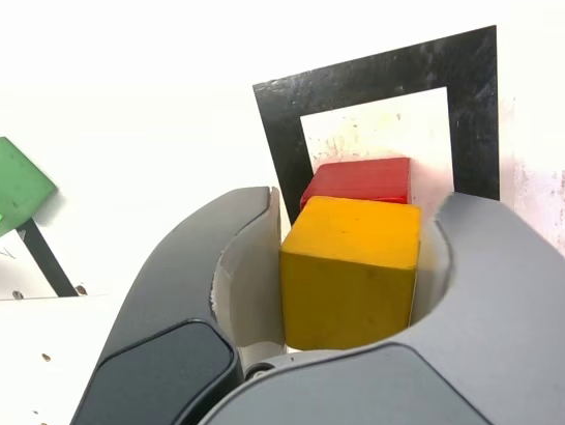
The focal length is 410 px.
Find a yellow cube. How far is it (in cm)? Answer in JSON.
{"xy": [348, 250], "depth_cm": 11.3}
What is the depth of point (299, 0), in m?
0.159
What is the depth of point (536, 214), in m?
0.175
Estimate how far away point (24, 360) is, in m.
0.351
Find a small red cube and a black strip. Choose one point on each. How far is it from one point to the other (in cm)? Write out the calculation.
Small red cube: at (366, 179), depth ≈ 16.1 cm
Black strip: at (458, 63), depth ≈ 15.5 cm
Difference in the image plane ≈ 5.6 cm
Depth difference = 16.1 - 15.5 = 0.6 cm
Straight-line distance = √(difference in the image plane² + depth difference²) = √(5.6² + 0.6²) = 5.6 cm
